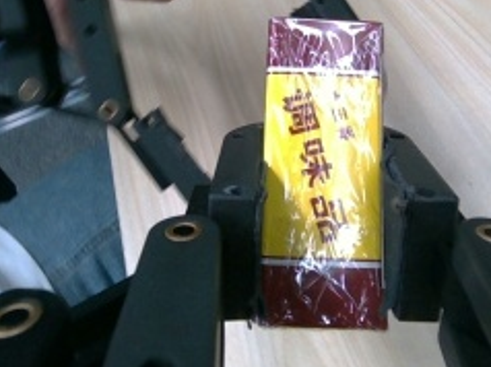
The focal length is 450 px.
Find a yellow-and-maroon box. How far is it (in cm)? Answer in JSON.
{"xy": [324, 120], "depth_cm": 9.1}
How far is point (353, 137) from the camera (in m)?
0.090
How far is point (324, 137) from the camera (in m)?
0.091
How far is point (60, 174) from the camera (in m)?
0.370
